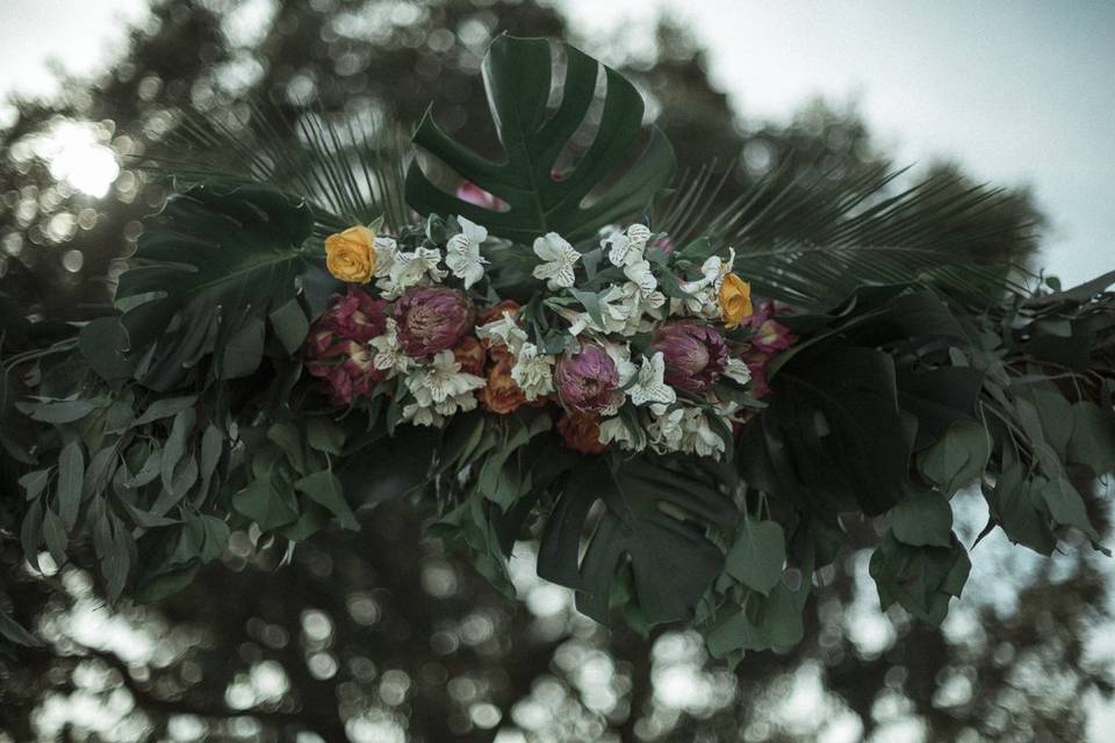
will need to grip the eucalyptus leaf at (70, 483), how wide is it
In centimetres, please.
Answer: Just about 2.8cm.
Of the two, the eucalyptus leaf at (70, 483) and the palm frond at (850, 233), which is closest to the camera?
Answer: The eucalyptus leaf sits closer.
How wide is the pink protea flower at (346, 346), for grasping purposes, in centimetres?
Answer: 10.7cm
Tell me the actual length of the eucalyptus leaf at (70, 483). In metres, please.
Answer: It measures roughly 0.115m.
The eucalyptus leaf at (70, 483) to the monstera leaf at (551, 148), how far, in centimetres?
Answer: Just about 74.5cm.
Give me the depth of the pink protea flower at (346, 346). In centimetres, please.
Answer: Its depth is about 222.3cm.
